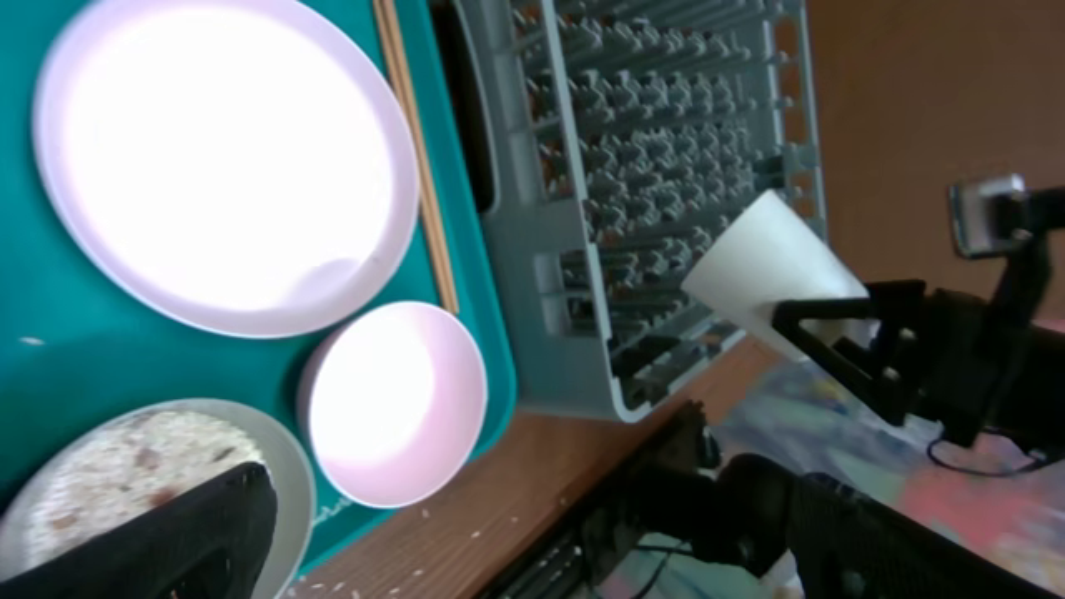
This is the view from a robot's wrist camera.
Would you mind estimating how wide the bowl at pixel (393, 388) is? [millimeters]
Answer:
roughly 113 millimeters
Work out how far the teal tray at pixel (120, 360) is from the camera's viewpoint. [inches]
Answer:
roughly 10.0 inches
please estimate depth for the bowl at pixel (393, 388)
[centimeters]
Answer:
roughly 35.3 centimeters
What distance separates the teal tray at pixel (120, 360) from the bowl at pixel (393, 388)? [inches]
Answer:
roughly 5.8 inches
